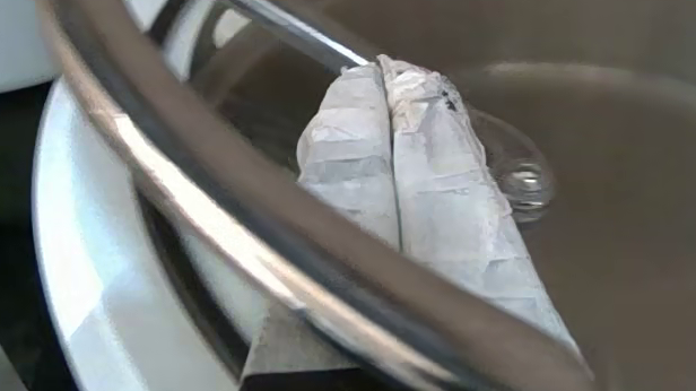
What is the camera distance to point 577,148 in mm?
309

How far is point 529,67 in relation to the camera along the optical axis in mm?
321

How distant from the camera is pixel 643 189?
0.295 m

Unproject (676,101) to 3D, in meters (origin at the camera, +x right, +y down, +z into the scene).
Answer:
(0.141, -0.041, 0.312)

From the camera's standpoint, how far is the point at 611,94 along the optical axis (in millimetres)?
317

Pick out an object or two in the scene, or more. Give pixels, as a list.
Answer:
- curved steel bar handle [234,199]

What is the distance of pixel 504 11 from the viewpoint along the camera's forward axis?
1.016ft

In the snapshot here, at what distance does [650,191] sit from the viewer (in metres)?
0.294

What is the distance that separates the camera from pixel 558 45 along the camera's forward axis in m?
0.319

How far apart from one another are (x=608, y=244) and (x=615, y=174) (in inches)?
1.30

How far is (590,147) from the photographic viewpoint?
12.12 inches

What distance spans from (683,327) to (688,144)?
0.081 m

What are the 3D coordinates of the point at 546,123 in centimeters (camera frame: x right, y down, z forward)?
(8.5, -3.1, 31.4)
